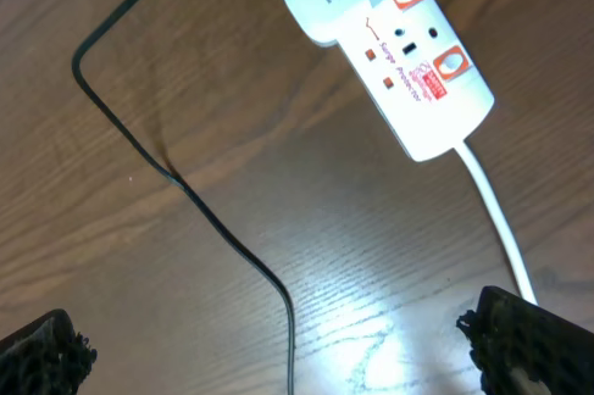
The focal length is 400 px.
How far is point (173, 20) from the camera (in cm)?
30.8
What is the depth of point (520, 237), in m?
0.291
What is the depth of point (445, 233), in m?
0.300
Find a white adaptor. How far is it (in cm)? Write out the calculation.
Location: (397, 28)
Endpoints: (357, 71), (437, 5)
Span in the image = √((437 - 357)² + (71 - 5)²) = 104 px
Real span ≈ 6.4 cm
Depth = focal length × real span / span in the image = 400 × 6.4 / 104 = 24.6 cm
